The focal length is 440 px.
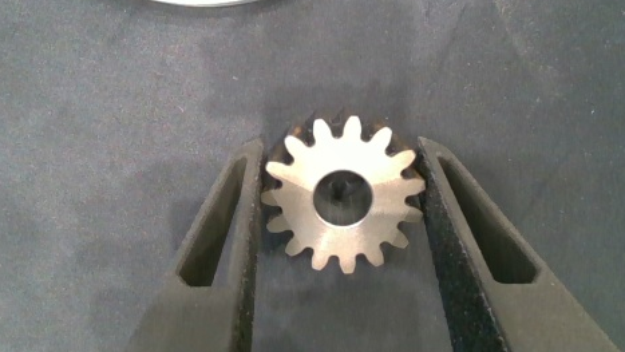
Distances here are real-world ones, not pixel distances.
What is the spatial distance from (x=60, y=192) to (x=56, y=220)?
0.010 metres

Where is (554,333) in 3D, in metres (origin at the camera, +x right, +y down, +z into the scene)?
(0.037, 0.024, 0.068)

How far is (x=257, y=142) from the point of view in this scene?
0.125 metres

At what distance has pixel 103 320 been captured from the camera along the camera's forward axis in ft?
0.502

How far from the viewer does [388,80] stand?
0.127 metres

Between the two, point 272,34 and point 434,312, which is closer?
point 272,34

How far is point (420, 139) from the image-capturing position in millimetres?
124

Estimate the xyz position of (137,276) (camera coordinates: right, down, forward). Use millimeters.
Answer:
(-60, 35, 148)

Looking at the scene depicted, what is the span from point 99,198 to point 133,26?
57 millimetres

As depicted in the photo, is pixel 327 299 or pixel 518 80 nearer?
pixel 518 80

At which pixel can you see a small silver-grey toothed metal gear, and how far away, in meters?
(341,193), 0.127 meters

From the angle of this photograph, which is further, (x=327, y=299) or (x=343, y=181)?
(x=327, y=299)

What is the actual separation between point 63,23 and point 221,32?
0.048m

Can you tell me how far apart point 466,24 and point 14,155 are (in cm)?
14.6

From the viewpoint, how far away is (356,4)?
122mm

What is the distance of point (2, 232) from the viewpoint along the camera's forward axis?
5.72 inches

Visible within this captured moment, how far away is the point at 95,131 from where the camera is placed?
13.5 cm

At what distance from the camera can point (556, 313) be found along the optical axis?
7.1cm
